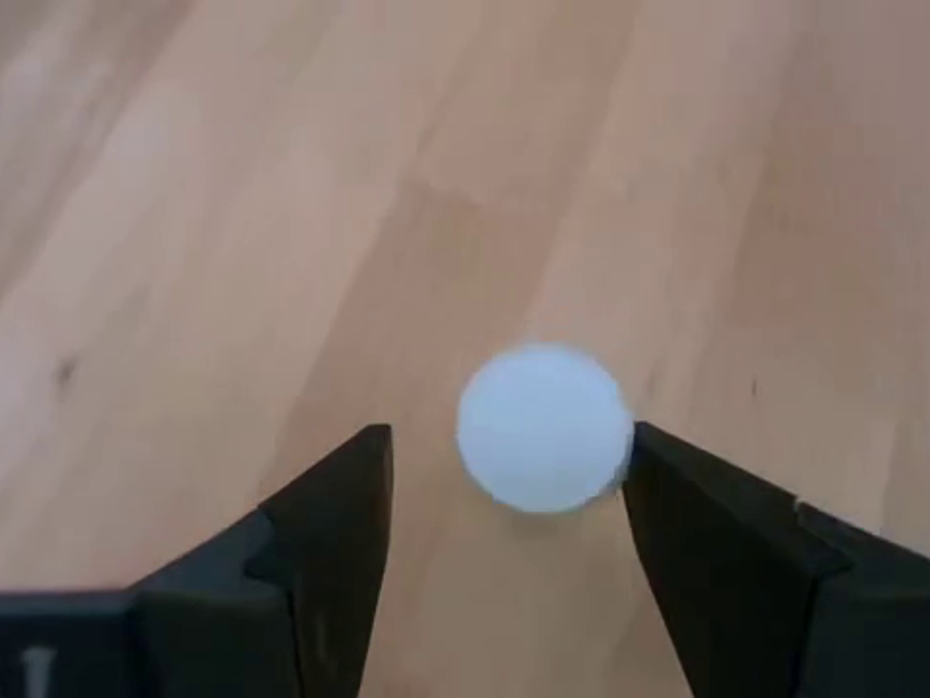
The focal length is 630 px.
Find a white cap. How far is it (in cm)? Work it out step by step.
Pixel: (543, 427)
Endpoints: (456, 428), (632, 428)
Size in the image = 632 - 456 = 176 px
Actual size: about 2.6 cm
Depth = focal length * actual size / size in the image = 630 * 2.6 / 176 = 9.3 cm
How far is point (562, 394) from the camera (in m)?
0.091
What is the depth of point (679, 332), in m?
0.159
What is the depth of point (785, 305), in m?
0.159
